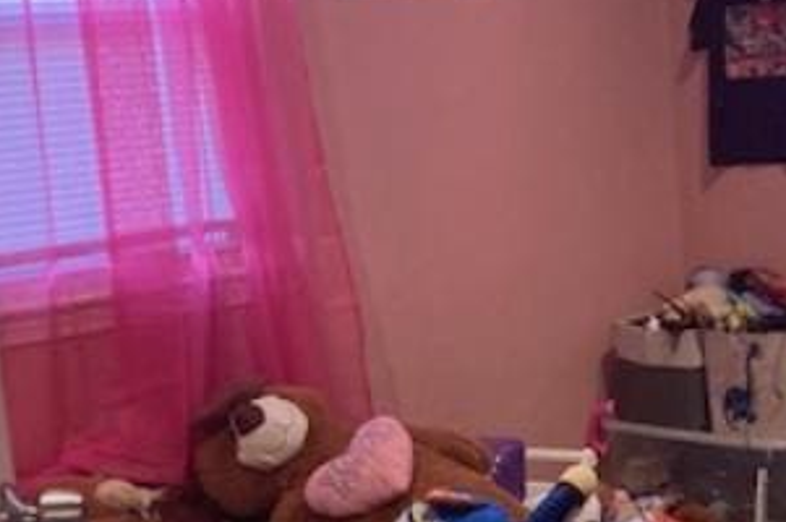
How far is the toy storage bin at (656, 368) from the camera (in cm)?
479.7
